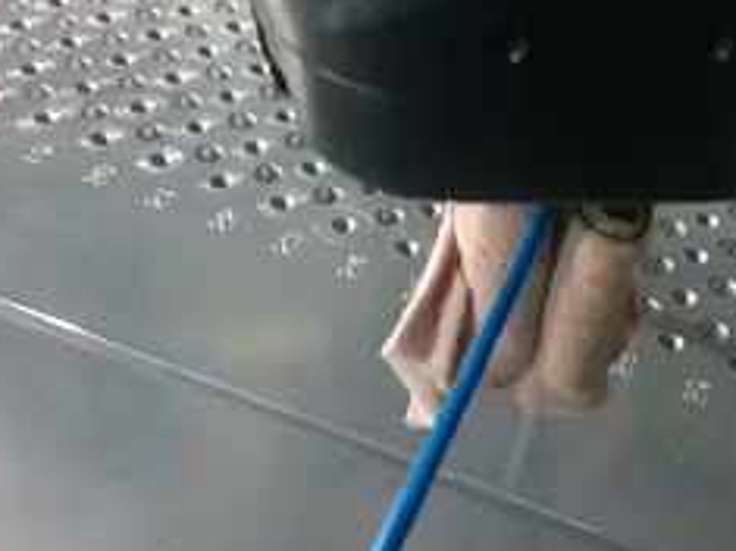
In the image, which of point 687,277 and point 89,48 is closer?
point 687,277

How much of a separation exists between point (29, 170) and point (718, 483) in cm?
19.8

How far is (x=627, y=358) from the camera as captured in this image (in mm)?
239

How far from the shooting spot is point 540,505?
0.663 ft

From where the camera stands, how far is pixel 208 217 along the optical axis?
268 mm

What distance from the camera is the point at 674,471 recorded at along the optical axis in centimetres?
21.1

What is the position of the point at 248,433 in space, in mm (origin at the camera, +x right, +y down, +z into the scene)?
(-26, 35, 212)

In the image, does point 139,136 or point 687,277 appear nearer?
point 687,277

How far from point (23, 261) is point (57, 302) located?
0.056 ft

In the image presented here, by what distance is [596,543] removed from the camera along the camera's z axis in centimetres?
19.6

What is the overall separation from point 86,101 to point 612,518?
204mm

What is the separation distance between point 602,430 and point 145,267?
121mm

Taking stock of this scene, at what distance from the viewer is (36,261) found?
24.7cm

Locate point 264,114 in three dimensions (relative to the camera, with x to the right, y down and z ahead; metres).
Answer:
(-0.033, -0.052, 0.317)

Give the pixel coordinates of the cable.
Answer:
(433, 464)

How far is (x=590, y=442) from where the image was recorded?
216 millimetres

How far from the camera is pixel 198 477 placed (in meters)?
0.203

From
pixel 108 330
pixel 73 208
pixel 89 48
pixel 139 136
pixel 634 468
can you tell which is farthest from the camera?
pixel 89 48
